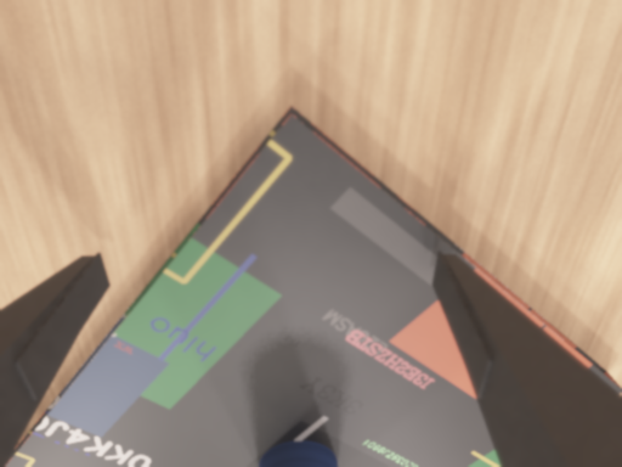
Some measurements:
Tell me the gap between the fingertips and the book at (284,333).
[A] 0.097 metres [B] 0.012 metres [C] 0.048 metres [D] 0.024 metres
D
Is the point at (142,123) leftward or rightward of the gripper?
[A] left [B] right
A
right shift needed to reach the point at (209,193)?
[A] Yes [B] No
B
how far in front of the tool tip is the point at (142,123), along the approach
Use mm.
11 millimetres
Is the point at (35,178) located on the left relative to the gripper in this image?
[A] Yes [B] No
A
